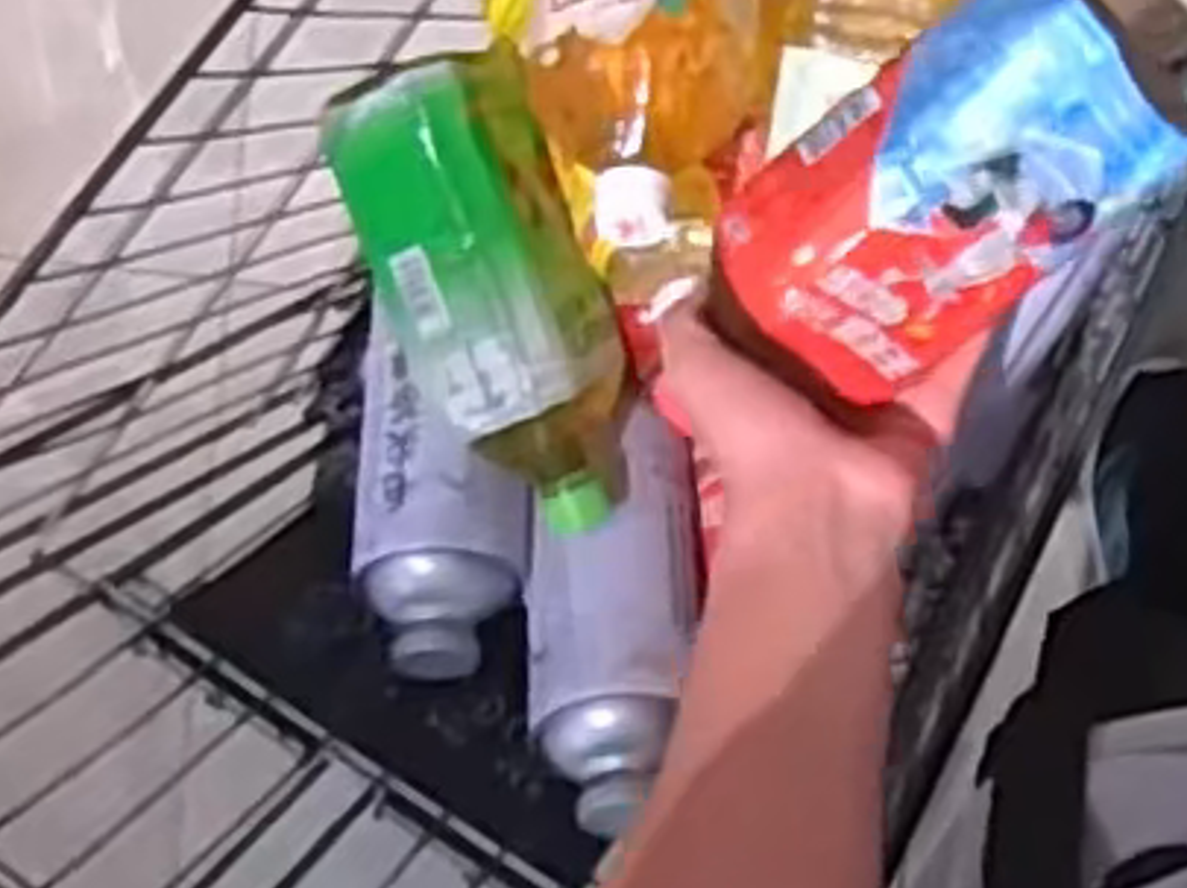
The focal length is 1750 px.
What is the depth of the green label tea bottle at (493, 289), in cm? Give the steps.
Edges: (403, 65), (587, 529)
Physical size ≈ 23.2 cm
Size in pixels = √((587 − 403)² + (529 − 65)²) = 499 px
Depth = focal length × physical size ÷ size in pixels = 1750 × 23.2 ÷ 499 = 81.4 cm
